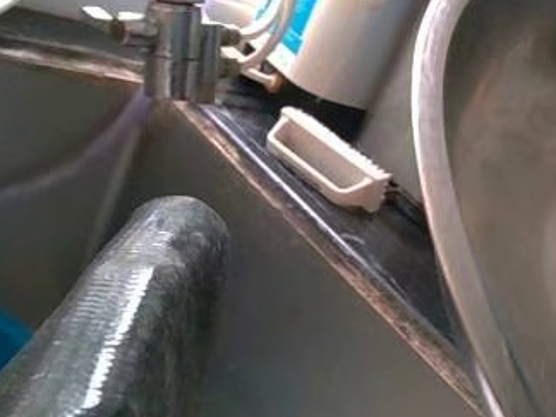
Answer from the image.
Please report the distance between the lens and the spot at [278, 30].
13.9in
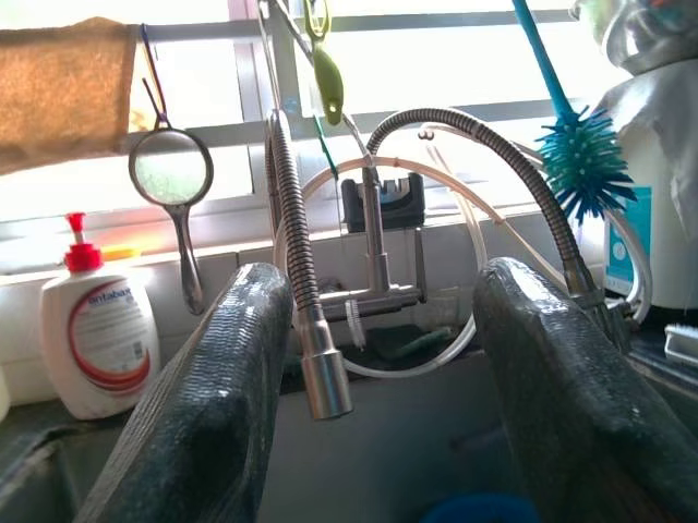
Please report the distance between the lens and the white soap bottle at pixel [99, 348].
15.2in
